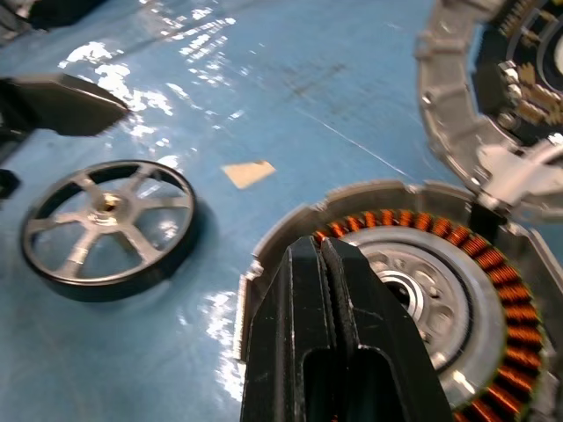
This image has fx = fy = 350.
Find the real distance, not the image one, between pixel (270, 28) and pixel (345, 390). No need to be exact. Spell it out.
Three hundred sixty-nine millimetres

what depth is pixel (270, 28) at
No need to be exact. Spell it out.
Three hundred fifty-four millimetres

what depth is pixel (153, 185) at
No need to be exact. Spell it out.
One hundred ninety-four millimetres

Which is closer to the camera if you compare pixel (217, 127) and pixel (345, 390)?
Pixel (345, 390)

What's the depth of pixel (523, 68) in this frame? No need to be exact. Spell it out.
Ninety-six millimetres

160 millimetres — is pixel (555, 403) closer than that to the camera?
Yes

